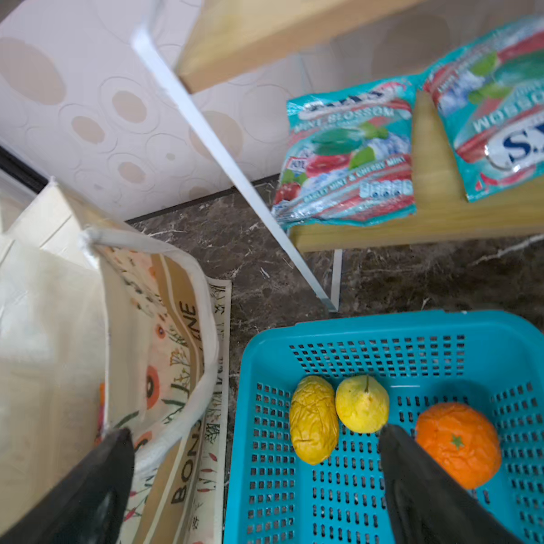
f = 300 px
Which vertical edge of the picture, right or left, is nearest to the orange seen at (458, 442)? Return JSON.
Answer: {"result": "right"}
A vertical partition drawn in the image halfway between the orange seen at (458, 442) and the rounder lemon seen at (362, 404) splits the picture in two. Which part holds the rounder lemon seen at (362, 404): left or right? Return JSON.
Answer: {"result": "left"}
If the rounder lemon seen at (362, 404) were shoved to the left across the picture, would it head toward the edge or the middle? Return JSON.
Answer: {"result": "the middle"}
